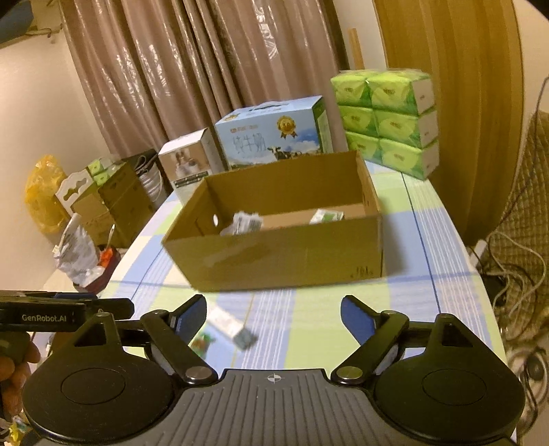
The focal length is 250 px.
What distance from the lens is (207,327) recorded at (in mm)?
396

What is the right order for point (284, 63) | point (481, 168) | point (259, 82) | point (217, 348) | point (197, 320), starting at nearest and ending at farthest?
point (197, 320) < point (217, 348) < point (481, 168) < point (284, 63) < point (259, 82)

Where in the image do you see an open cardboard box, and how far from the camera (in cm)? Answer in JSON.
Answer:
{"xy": [285, 261], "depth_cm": 37.3}

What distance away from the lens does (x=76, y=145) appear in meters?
1.481

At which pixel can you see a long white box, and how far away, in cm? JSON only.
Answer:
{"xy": [226, 324], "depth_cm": 34.7}

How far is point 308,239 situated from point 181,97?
1.538m

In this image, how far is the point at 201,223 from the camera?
0.506m

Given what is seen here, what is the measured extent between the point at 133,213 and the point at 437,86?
1522 mm

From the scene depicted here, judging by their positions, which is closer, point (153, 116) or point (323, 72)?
point (323, 72)

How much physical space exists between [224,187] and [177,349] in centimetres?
50.7

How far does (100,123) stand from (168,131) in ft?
2.193

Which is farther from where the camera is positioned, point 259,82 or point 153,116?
point 153,116

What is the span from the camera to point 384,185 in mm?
566

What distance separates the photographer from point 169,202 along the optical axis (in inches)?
31.43

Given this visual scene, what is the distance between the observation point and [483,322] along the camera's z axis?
0.258 m

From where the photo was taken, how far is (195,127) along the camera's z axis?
1.567 meters

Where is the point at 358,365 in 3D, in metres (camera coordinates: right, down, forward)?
(0.023, 0.034, 0.060)

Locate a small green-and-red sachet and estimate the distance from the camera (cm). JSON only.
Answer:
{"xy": [203, 342], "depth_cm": 37.1}

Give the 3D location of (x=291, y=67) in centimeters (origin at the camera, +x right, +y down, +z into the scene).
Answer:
(9.8, -94.4, 120.6)

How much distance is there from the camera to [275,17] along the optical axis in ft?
3.312
